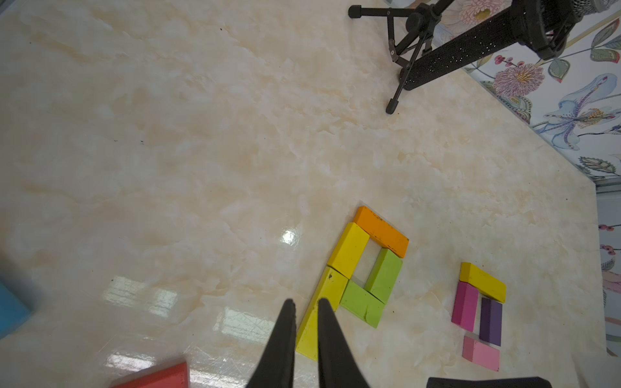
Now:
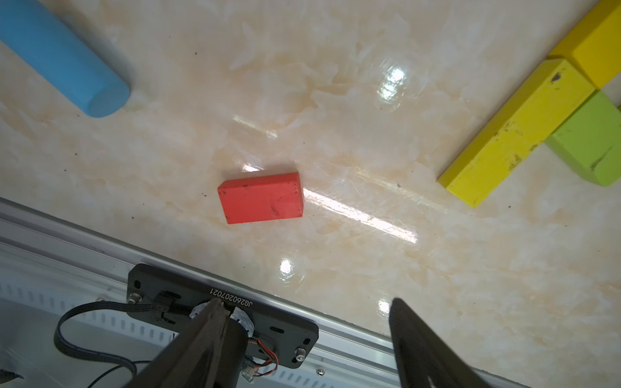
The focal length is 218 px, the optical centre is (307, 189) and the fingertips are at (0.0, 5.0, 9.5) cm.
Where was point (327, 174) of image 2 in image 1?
[212, 358]
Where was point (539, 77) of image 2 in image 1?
[324, 276]
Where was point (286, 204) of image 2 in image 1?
out of view
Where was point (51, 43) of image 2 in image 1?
out of view
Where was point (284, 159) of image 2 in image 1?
[174, 351]
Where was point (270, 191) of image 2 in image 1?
[158, 386]
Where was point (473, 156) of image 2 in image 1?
[305, 323]
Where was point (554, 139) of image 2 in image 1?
[342, 306]
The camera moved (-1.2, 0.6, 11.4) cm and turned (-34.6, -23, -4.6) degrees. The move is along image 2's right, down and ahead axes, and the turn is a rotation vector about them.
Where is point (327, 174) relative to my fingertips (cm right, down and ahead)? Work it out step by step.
Match in image 1: (212, 358)
Lens distortion: small, but non-square pixels can throw off triangulation
Depth by eye: about 16.7 cm
Right of the camera = (x - centre x) * depth / focal length = (327 - 307) * 16.7 / 218 = 1.5 cm
Down from the camera = (y - centre y) * depth / focal length = (174 - 189) * 16.7 / 218 = -1.1 cm
From the fingertips = (right, down, depth) - fingertips = (1.5, -1.1, 16.7) - (0.0, 5.0, 9.5) = (1.5, -6.1, 7.2) cm
Would the fingertips close on that exact spot? no
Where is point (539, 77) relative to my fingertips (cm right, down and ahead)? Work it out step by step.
Match in image 1: (324, 276)
Lens distortion: small
Corrected for the turn = (324, 276) rotated by (34.6, 23, 4.6) degrees = (417, 145)
Shift in x = 417 - 539 = -122 px
Pixels from centre = 417 - 307 = 110 px
Depth = (focal length * move right - pixels from centre * move ahead) / shift = (218 * (-1.2) - 110 * 11.4) / (-122) = (-261.6 - 1254) / (-122) = -1515.6 / (-122) = 12.4 cm
Right of the camera: about 13.3 cm
Down from the camera: about -6.0 cm
From the fingertips = (right, down, depth) - fingertips = (13.3, -6.0, 12.4) - (0.0, 5.0, 9.5) = (13.3, -11.0, 2.9) cm
Would the fingertips close on that exact spot? no
